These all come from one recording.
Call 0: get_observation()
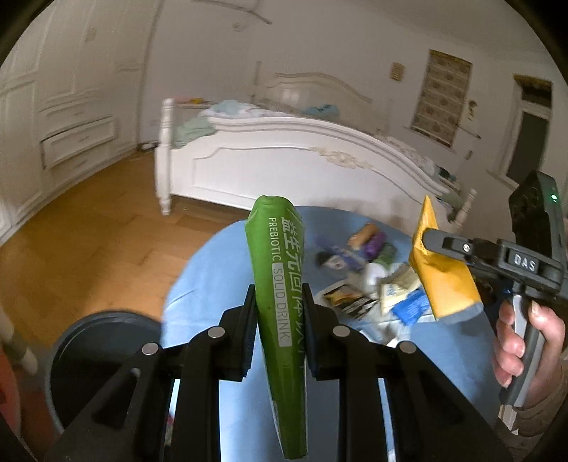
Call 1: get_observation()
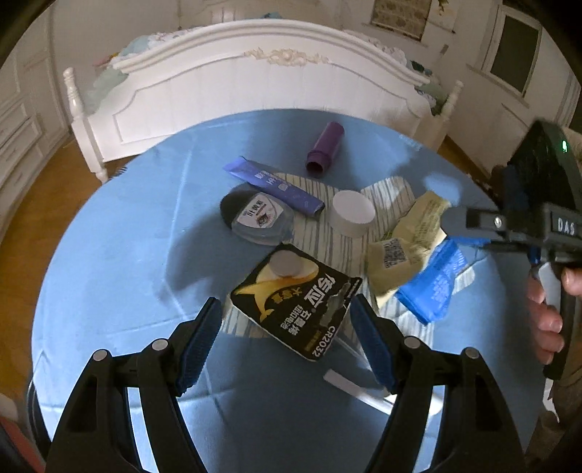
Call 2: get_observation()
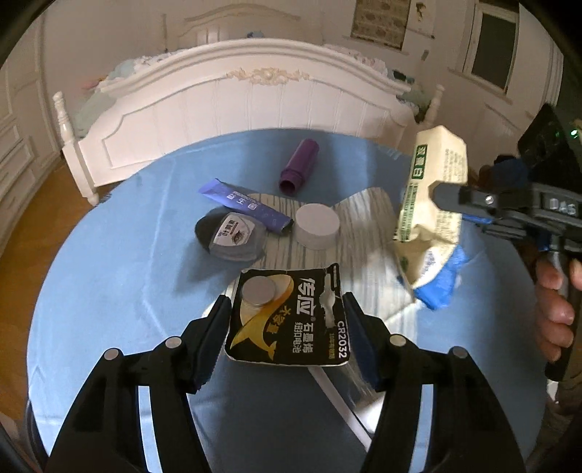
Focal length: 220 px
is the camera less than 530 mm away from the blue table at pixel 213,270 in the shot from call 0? Yes.
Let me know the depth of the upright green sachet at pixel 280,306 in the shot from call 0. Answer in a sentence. It's roughly 107 mm from the lens.
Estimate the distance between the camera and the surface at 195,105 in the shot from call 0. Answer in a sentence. Its depth is about 2037 mm.
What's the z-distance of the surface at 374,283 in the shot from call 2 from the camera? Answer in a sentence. That's 160 mm.
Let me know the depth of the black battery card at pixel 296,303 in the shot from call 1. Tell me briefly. Looks like 128 mm.
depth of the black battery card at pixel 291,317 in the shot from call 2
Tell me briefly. 114 mm, roughly.
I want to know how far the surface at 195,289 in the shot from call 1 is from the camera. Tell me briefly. 128 mm or so.
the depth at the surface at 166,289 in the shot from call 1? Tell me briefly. Depth: 125 mm.
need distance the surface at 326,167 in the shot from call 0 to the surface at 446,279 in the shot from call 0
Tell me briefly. Approximately 991 mm.
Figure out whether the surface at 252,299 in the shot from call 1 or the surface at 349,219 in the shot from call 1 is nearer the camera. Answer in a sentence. That's the surface at 252,299 in the shot from call 1.
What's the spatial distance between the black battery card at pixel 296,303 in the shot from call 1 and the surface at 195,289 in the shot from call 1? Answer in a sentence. They're about 62 mm apart.
